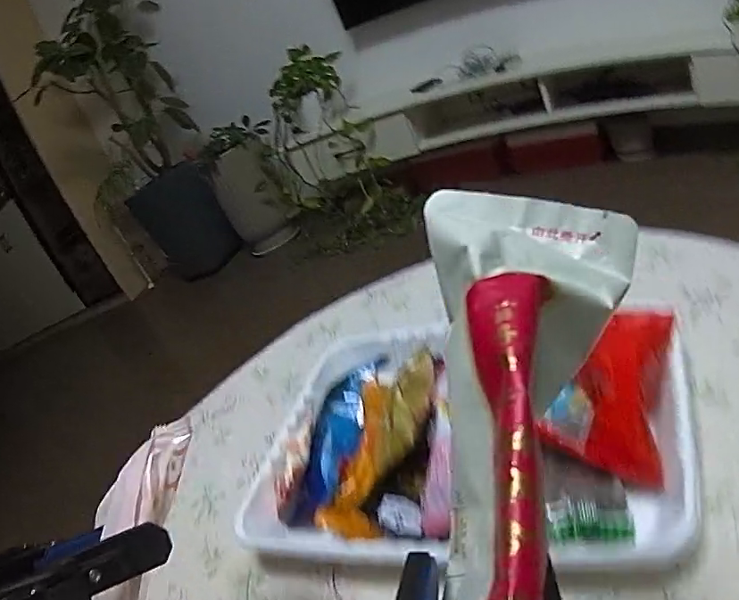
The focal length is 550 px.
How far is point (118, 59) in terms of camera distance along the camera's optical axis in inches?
89.36

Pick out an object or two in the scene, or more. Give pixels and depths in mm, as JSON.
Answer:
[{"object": "tray", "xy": [689, 525], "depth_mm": 194}, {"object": "pink packet", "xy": [145, 489], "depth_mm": 226}]

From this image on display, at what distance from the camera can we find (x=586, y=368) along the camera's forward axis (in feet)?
0.89

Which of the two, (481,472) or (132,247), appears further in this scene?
(132,247)

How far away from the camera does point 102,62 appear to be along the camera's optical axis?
2.35 m

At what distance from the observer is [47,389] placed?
2.72 meters

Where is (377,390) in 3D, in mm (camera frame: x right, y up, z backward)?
(5, -58, -352)

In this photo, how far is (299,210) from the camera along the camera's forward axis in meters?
2.36

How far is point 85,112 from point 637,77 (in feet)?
9.25

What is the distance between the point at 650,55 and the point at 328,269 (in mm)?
1341

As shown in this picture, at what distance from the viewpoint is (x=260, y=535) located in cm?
31.9

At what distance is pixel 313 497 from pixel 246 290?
6.573 feet

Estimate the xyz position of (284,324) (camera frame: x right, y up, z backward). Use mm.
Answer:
(-285, -76, -1820)

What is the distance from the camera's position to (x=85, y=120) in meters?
2.81

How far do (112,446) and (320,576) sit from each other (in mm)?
1753

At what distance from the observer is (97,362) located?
8.464 ft

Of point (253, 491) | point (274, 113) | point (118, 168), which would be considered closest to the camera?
point (253, 491)

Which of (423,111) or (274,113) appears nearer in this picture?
(423,111)
